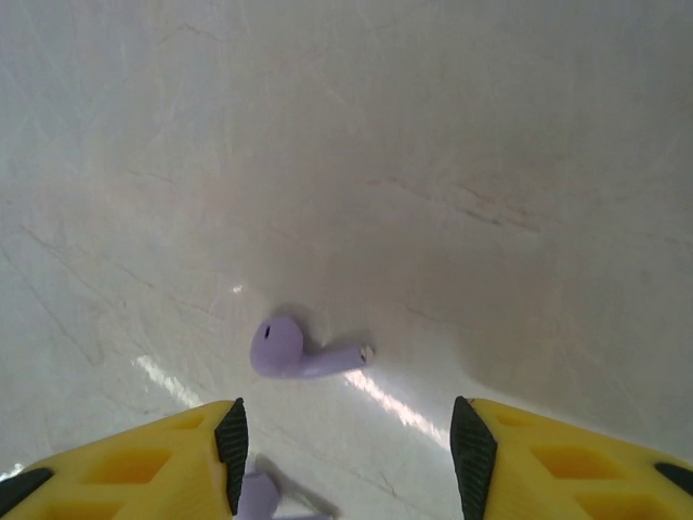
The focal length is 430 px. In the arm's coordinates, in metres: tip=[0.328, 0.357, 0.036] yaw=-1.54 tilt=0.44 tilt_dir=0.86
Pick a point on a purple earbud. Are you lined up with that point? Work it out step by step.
Purple earbud: at (277, 356)
Going straight down, the gripper lands at: (374, 380)
Error right in the picture: about -0.025 m
Error up in the picture: about 0.007 m
Picture right, in the arm's axes = (cos(yaw), sin(yaw)) = (cos(-1.54), sin(-1.54)) = (0.031, -1.000)
Picture up, in the arm's axes = (-sin(yaw), cos(yaw)) = (1.000, 0.031)
Move = error right * picture right + error up * picture up = -0.025 * (0.031, -1.000) + 0.007 * (1.000, 0.031) = (0.006, 0.025) m
Target = tip + move = (0.328, 0.357) + (0.006, 0.025) = (0.334, 0.382) m
Distance to move = sqrt(0.006^2 + 0.025^2) = 0.026 m
Lined up (within 0.02 m)? 0.026 >= 0.02, so no
